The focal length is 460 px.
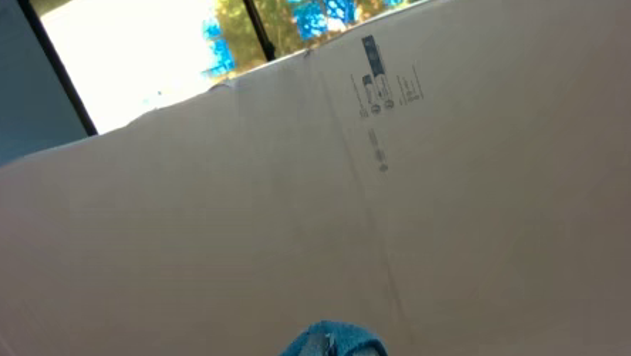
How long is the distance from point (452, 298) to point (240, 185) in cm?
43.9

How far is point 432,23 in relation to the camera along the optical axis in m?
0.734

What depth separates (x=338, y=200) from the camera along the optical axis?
82.4 cm

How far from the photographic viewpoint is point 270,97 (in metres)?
0.794

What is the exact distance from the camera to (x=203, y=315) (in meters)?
0.913

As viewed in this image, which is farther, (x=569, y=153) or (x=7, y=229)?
(x=7, y=229)

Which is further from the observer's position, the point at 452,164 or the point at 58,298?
the point at 58,298

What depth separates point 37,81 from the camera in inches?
108.02

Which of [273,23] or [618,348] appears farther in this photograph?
[273,23]

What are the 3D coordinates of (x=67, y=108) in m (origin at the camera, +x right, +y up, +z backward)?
(-1.450, 0.404, -2.779)

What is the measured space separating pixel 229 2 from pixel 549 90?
244.9cm

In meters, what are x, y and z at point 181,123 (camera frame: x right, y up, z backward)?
(-0.233, 0.095, -0.820)

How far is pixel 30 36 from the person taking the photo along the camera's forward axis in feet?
8.866

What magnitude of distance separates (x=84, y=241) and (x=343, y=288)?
0.506 m

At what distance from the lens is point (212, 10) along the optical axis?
2.833 meters

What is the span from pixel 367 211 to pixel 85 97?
2703 mm

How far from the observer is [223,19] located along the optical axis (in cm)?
284.1

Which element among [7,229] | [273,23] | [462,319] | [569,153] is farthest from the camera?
[273,23]

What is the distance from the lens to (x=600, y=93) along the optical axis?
27.99 inches

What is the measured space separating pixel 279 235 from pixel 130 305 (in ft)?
1.137

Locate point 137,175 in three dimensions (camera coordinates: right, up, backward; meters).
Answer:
(-0.323, 0.004, -0.855)

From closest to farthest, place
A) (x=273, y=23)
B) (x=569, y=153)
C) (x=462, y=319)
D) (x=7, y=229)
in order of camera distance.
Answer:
(x=569, y=153) < (x=462, y=319) < (x=7, y=229) < (x=273, y=23)

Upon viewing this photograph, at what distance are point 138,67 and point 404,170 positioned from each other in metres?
2.561
